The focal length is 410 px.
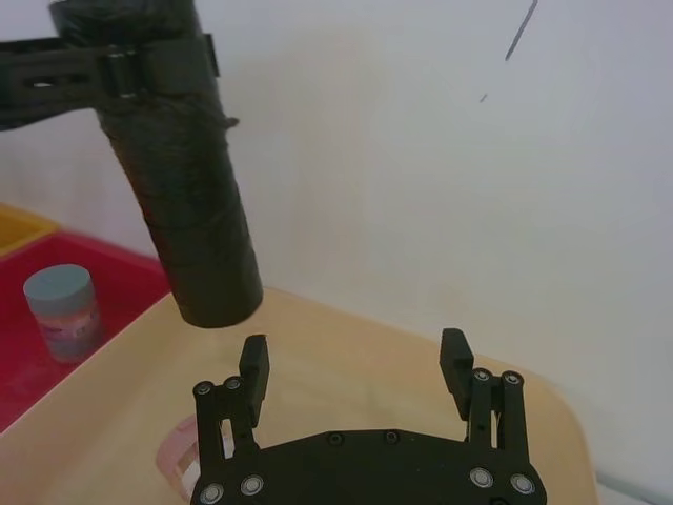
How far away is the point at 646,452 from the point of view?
13.08 inches

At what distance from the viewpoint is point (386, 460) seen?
0.11 m

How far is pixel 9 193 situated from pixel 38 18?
0.697 feet

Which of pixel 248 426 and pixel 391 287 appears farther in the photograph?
pixel 391 287

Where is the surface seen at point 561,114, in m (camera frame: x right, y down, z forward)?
(0.134, -0.084, 0.247)

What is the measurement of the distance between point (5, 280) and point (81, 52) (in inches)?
14.58

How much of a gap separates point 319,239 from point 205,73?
22.1cm

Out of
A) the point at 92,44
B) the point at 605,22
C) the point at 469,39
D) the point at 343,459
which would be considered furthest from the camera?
the point at 469,39

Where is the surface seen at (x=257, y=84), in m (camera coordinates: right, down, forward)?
(-0.060, -0.124, 0.305)

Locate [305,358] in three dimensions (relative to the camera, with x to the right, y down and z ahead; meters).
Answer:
(-0.032, 0.103, 0.402)

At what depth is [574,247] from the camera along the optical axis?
28.1cm

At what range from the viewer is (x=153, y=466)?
1.035 ft

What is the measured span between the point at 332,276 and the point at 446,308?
101 mm

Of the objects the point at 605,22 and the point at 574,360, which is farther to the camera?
the point at 574,360

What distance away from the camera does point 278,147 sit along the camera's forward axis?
32.5 centimetres

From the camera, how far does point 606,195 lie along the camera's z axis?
0.26 metres

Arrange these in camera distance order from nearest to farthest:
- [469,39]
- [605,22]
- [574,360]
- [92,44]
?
1. [92,44]
2. [605,22]
3. [469,39]
4. [574,360]

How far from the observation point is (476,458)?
10.6cm

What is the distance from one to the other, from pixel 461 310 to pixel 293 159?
0.18m

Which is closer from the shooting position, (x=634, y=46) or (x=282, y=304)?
(x=634, y=46)

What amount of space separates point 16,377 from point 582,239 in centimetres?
46.9

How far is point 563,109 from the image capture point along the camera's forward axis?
24.6cm

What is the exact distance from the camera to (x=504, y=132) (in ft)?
0.86
